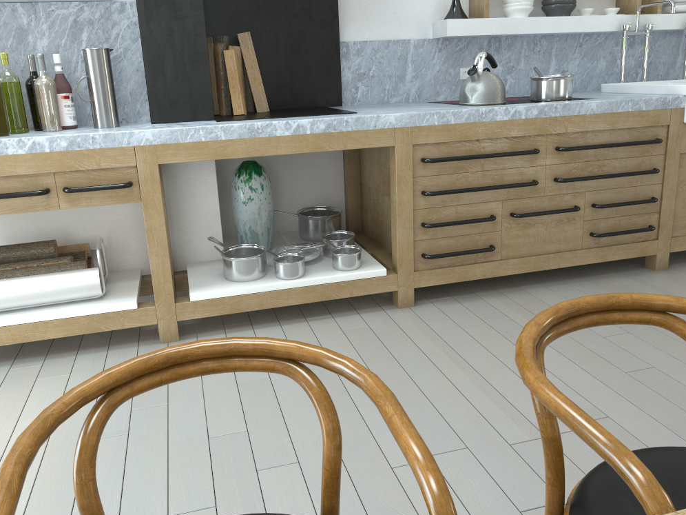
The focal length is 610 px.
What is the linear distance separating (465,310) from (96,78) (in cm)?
201

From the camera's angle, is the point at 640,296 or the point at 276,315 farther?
the point at 276,315

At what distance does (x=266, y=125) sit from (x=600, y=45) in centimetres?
259

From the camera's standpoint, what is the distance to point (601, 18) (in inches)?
147

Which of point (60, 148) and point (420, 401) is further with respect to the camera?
point (60, 148)

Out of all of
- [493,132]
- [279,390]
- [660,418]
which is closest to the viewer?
[660,418]

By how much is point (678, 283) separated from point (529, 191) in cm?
97

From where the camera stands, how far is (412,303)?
3092 mm

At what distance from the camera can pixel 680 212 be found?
340 centimetres

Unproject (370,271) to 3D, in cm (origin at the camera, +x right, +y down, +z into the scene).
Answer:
(13, 7, 298)

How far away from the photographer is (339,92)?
3560mm

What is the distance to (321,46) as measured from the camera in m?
3.46

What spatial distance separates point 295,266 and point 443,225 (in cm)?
75

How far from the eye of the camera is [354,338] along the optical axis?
9.06 ft

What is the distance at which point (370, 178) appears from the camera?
11.7 feet

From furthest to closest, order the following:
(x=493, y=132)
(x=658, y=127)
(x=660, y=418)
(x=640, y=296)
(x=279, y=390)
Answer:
1. (x=658, y=127)
2. (x=493, y=132)
3. (x=279, y=390)
4. (x=660, y=418)
5. (x=640, y=296)

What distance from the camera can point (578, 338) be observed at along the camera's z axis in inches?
105

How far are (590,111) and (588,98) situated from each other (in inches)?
7.0

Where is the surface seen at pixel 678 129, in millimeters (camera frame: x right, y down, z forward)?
(1791, -683, 3240)

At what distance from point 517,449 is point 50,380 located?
72.0 inches

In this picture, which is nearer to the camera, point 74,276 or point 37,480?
point 37,480

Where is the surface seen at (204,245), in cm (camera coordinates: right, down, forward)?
(-73, -6, 324)

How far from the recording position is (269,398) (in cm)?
229
